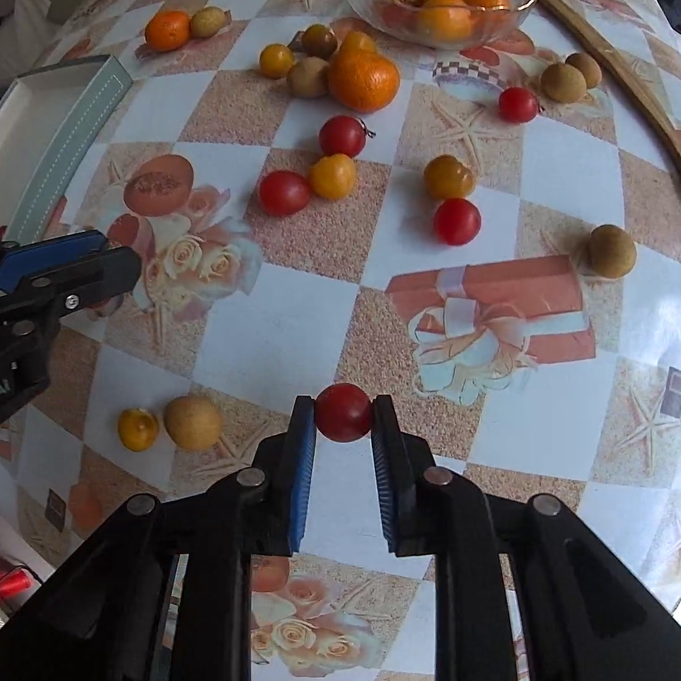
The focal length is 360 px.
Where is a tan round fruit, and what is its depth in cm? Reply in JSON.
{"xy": [190, 422], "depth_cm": 13.7}
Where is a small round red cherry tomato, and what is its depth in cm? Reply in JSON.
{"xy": [342, 413], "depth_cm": 11.2}
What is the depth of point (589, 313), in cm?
14.4
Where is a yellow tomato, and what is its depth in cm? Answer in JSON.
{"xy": [136, 428], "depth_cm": 14.4}
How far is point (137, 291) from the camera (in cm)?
17.3
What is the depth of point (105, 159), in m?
0.194
